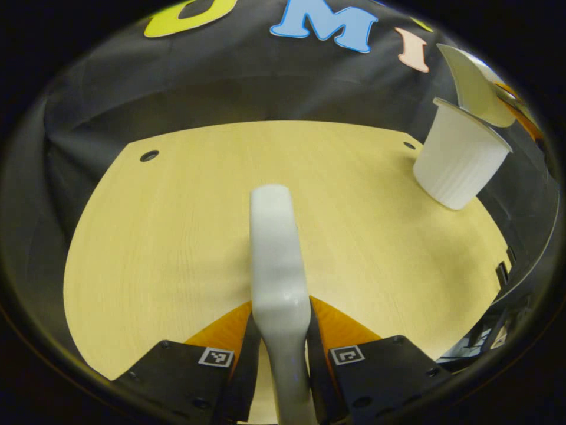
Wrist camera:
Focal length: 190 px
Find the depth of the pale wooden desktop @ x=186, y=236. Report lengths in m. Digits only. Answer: 0.271
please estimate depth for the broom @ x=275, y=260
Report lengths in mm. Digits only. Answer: 127
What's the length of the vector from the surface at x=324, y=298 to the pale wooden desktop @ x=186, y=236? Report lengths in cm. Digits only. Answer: 22.8
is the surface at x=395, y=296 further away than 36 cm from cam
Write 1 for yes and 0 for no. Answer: 0
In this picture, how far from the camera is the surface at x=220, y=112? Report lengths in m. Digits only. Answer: 0.568
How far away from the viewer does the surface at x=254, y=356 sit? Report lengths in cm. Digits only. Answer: 7.1
